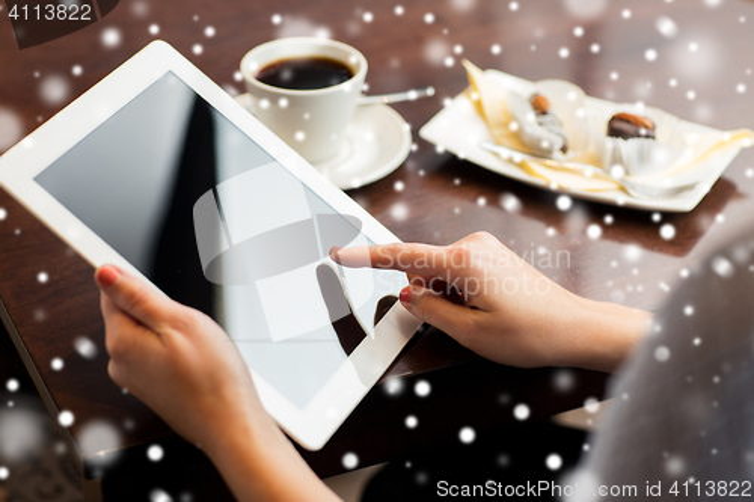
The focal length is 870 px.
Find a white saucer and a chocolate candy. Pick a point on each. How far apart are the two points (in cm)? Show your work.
White saucer: pixel (365, 146), depth ≈ 63.1 cm
Chocolate candy: pixel (548, 119), depth ≈ 62.2 cm
Difference in the image plane ≈ 13.2 cm
Depth difference = 63.1 - 62.2 = 0.9 cm
Total distance = sqrt(difference in the image plane^2 + depth difference^2) = sqrt(13.2^2 + 0.9^2) = 13.2 cm
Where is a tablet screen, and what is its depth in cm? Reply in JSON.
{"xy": [225, 232], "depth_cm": 49.9}
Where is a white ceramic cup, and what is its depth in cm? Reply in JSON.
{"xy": [306, 106], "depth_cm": 57.6}
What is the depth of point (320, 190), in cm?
53.5
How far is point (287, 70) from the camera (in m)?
0.61
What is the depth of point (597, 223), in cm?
57.4
